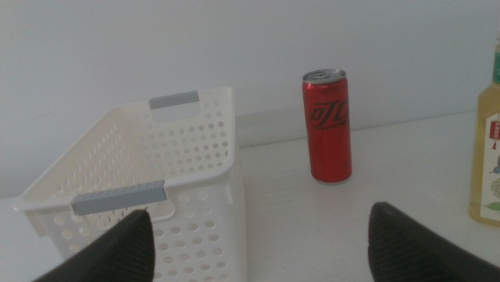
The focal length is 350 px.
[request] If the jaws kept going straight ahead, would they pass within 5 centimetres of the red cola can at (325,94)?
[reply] No.
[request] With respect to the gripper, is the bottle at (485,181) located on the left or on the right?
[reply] right
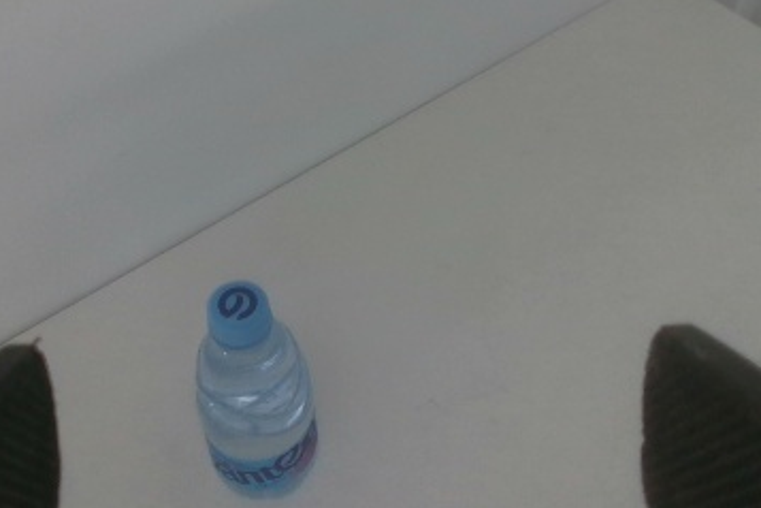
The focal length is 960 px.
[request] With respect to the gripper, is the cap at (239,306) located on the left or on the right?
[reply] left
